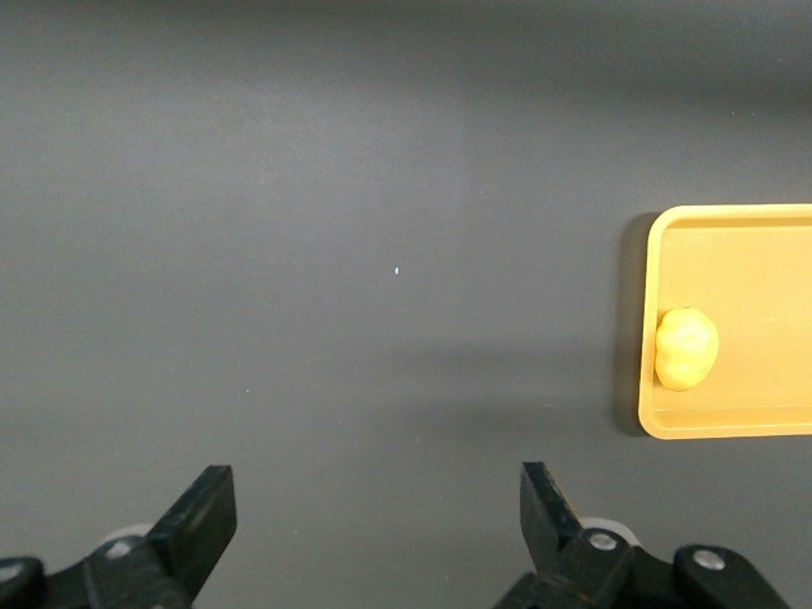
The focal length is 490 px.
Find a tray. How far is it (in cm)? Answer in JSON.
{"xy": [761, 419], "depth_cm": 57.4}
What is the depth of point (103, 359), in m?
0.552
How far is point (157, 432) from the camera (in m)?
0.568
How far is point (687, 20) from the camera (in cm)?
51.8
